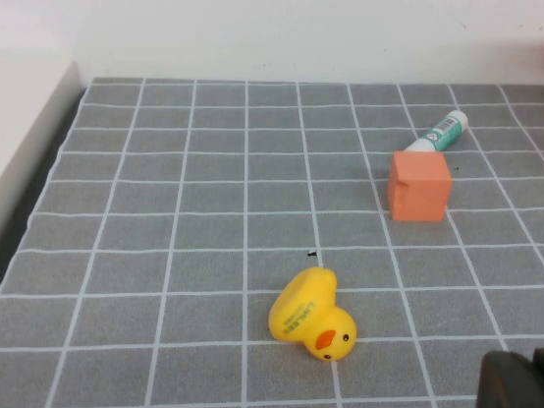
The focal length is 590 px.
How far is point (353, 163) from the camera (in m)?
0.486
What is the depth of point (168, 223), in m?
0.419
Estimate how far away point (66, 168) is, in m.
0.470
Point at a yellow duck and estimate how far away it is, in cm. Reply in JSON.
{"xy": [311, 315], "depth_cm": 30.8}
